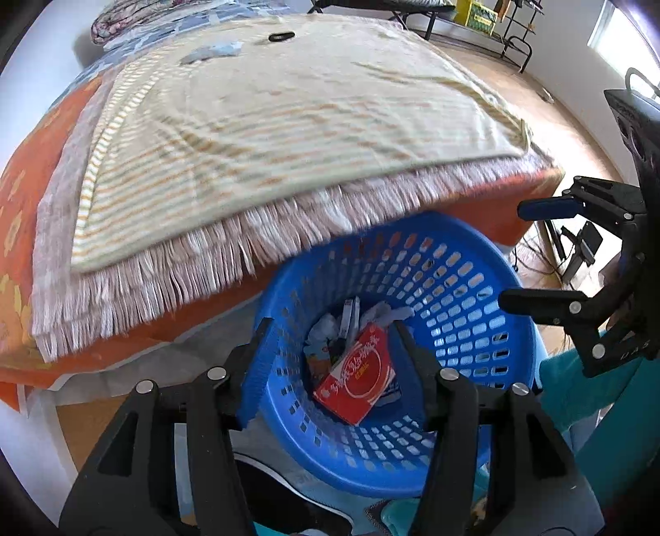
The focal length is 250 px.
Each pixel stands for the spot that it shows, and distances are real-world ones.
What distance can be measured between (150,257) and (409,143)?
19.9 cm

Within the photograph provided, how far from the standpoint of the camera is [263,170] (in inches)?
5.94

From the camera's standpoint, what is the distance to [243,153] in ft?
0.511

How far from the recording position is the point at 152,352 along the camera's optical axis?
354mm

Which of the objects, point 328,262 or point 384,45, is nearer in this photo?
point 328,262

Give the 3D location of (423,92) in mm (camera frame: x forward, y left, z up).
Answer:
(222, -101, 184)

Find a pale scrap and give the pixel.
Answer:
(210, 51)

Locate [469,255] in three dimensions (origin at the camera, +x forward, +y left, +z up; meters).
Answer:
(0.233, -0.141, 0.005)

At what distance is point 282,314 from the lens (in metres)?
0.205

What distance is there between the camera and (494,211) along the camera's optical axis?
268 millimetres

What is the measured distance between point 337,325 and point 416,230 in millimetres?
210

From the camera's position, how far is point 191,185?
14.3 centimetres

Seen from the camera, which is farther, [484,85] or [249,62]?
[484,85]

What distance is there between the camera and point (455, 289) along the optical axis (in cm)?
27.7

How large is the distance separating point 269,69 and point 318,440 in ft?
1.193

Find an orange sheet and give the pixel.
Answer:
[24, 198]

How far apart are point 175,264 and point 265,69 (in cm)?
22.6

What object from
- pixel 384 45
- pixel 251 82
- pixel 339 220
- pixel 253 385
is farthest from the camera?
pixel 384 45

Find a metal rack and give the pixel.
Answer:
(508, 28)

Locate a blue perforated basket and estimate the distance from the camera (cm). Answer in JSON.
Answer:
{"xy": [487, 288], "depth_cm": 23.2}

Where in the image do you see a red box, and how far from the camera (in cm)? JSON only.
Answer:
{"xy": [359, 383], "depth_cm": 31.4}

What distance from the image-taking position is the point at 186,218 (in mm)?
133

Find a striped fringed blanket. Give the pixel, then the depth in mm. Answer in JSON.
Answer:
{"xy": [288, 115], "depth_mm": 176}
